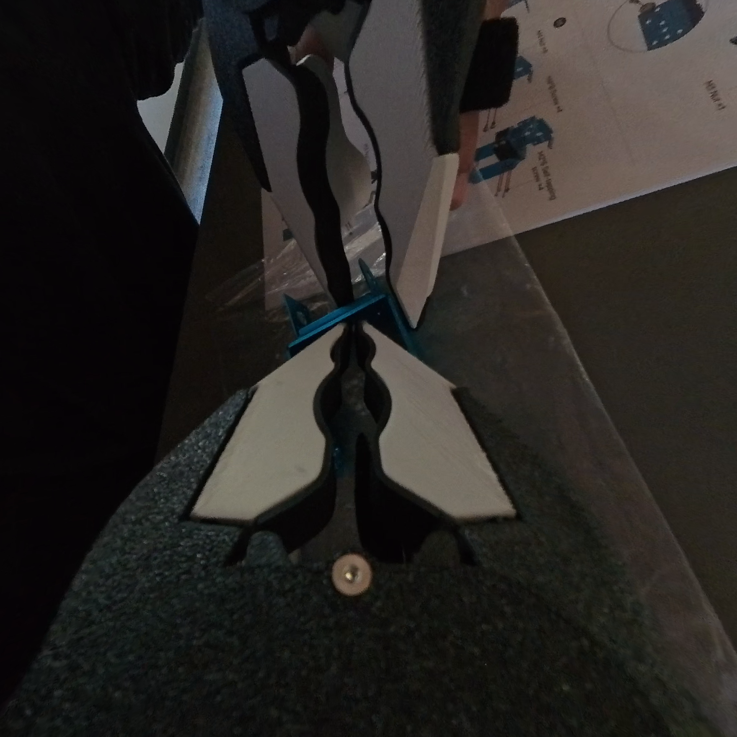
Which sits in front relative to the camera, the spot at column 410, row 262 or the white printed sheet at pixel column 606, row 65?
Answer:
the spot at column 410, row 262
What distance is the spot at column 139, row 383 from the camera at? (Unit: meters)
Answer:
around 0.210 m
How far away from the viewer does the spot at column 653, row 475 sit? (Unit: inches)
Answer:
around 4.8 in
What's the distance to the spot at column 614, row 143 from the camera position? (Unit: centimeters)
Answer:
around 14.3 cm
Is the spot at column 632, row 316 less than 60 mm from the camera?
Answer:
no
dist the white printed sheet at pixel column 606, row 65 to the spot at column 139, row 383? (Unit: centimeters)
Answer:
around 29.5 cm
